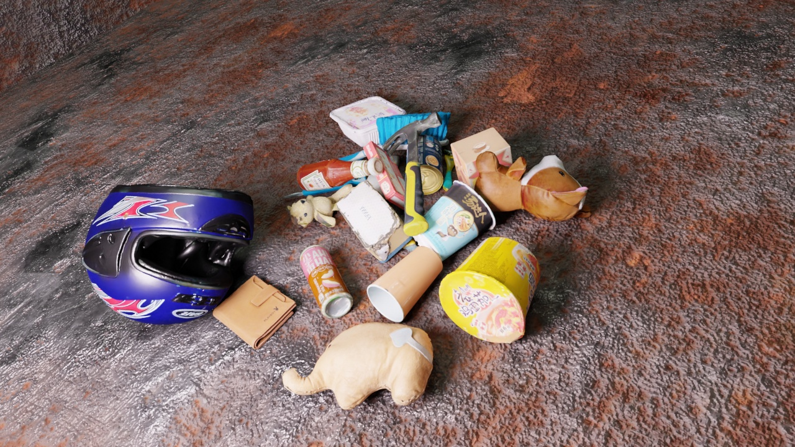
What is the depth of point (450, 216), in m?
0.953
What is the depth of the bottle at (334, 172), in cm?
115.3
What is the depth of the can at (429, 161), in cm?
117.2
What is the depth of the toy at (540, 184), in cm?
99.3
